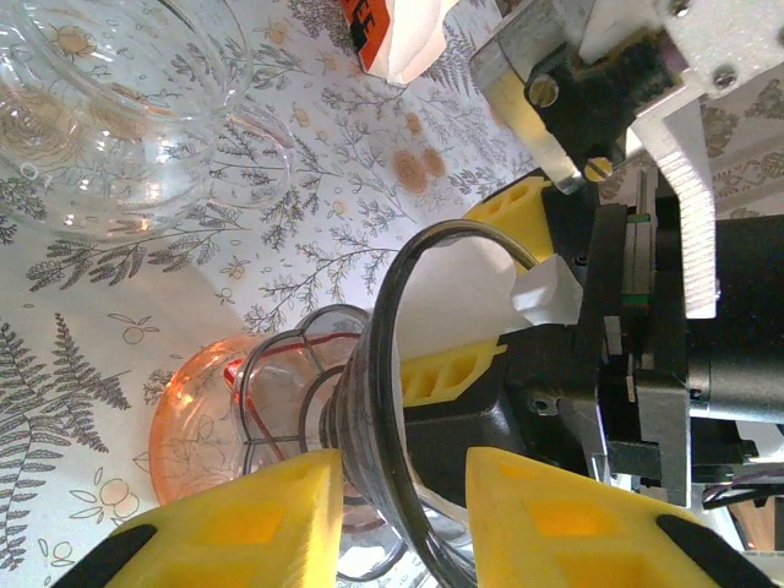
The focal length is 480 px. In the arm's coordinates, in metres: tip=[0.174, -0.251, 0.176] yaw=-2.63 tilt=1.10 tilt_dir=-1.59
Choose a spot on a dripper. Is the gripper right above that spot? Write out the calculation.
Dripper: at (377, 404)
Going straight down, the gripper lands at: (394, 470)
Gap right in the image ≈ -0.002 m
Gap up in the image ≈ 0.013 m
Image right, in the arm's axes = (cos(yaw), sin(yaw)) = (cos(-2.63), sin(-2.63)) = (-0.872, -0.490)
Image up, in the arm's axes = (-sin(yaw), cos(yaw)) = (0.490, -0.872)
Move = gap right * image right + gap up * image up = -0.002 * (-0.872, -0.490) + 0.013 * (0.490, -0.872) = (0.008, -0.010) m
New position = tip + move = (0.174, -0.251) + (0.008, -0.010) = (0.182, -0.261) m
Length of the move = sqrt(0.008^2 + (-0.010)^2) = 0.013 m
Lined up (within 0.02 m)? 0.013 < 0.02, so yes
